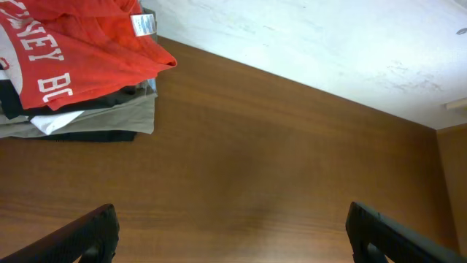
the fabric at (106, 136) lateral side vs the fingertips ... left
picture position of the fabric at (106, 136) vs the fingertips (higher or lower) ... higher
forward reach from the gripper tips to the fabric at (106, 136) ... 32.1 centimeters
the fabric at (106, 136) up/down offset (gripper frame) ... down: 12.8 centimeters
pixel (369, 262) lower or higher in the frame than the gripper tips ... lower
